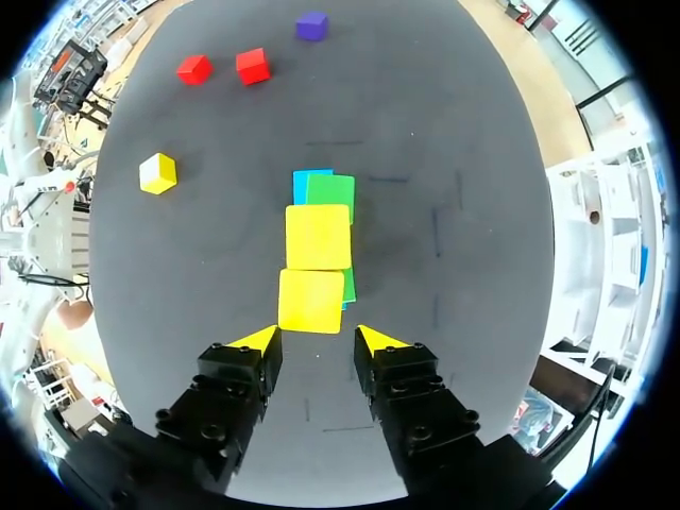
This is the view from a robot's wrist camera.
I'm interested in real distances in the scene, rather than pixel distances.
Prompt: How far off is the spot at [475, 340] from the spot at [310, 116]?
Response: 289 millimeters.

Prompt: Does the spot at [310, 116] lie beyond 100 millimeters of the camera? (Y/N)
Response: Y.

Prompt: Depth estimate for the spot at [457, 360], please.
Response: 190 millimeters.

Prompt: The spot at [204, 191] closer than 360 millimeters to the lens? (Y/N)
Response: Y.

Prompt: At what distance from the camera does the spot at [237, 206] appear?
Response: 192 millimeters.

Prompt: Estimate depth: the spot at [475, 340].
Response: 189 millimeters.

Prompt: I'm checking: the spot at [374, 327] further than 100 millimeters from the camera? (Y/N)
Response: Y.

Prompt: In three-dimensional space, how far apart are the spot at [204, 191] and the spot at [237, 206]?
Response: 42 millimeters.

